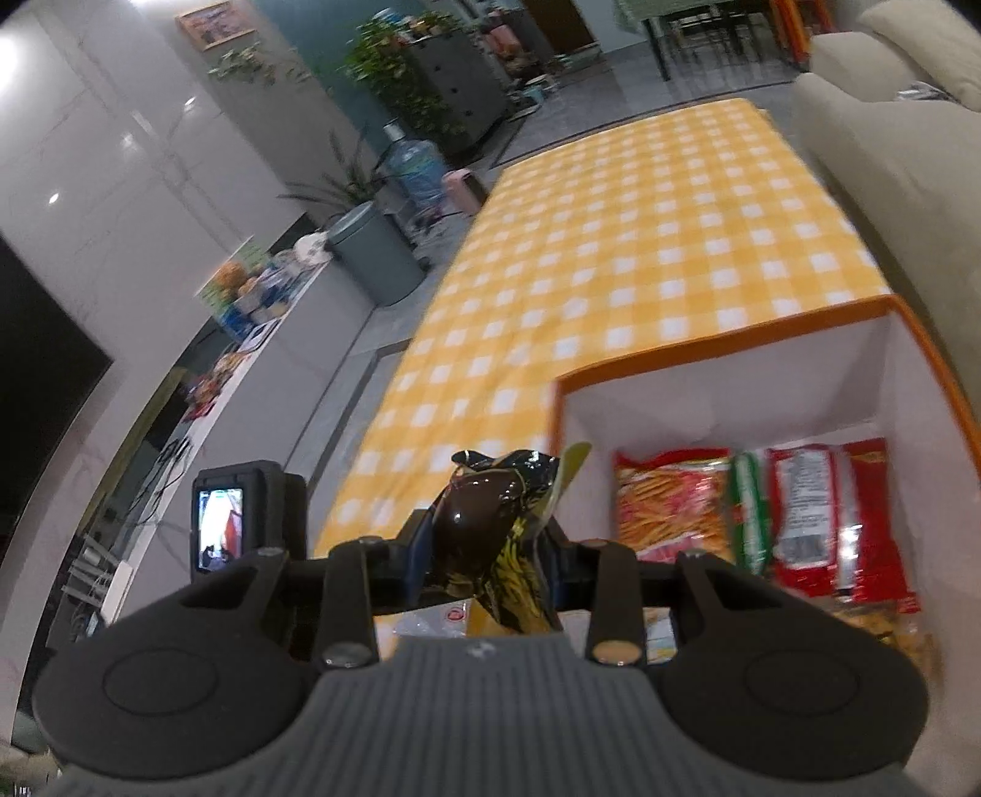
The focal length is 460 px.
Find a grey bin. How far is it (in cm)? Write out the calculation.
Position in the image: (373, 250)
Edges: (350, 274), (400, 236)
Apparent size = sqrt((400 - 350)^2 + (274 - 236)^2) = 63 px
Physical size: about 24.6 cm
Distance = focal length * physical size / apparent size = 460 * 24.6 / 63 = 179.6 cm
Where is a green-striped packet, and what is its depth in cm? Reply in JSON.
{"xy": [751, 513], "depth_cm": 23.1}
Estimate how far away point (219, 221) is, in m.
1.535
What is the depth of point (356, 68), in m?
2.119
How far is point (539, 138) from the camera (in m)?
2.479
